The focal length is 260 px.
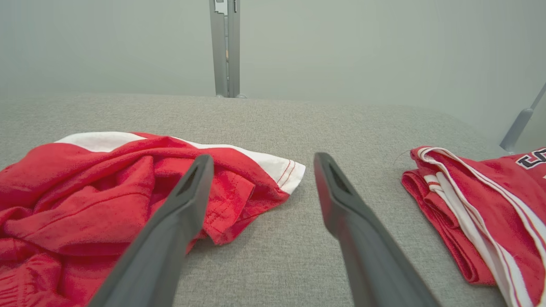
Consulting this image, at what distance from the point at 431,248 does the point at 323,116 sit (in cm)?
23.6

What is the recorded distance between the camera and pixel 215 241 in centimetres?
17.8

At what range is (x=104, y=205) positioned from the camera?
0.14 metres

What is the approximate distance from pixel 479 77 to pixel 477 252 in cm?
79.0

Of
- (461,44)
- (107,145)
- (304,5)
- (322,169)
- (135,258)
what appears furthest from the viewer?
(461,44)

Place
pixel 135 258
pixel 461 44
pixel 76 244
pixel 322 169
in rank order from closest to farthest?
pixel 135 258
pixel 322 169
pixel 76 244
pixel 461 44

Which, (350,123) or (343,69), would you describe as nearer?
(350,123)

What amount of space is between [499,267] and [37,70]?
1.05 meters

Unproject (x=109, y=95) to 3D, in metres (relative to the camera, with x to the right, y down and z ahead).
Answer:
(-0.298, -0.105, 0.433)

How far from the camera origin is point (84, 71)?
687mm

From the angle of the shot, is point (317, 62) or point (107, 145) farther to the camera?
point (317, 62)

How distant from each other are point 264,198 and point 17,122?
0.38 metres

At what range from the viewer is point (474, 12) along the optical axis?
67.7cm

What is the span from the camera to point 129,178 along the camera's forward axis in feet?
0.54

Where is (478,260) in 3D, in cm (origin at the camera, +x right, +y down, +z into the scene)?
(15.8, 8.3, 20.6)

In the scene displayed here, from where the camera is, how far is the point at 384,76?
30.02 inches

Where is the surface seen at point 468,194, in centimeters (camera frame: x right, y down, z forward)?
(17.6, 3.7, 24.2)

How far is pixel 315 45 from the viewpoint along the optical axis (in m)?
0.70

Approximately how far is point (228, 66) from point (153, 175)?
605 millimetres

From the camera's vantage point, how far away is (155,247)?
65 mm

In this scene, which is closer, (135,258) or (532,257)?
(135,258)

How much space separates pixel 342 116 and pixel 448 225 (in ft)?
0.73

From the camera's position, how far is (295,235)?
0.721 feet
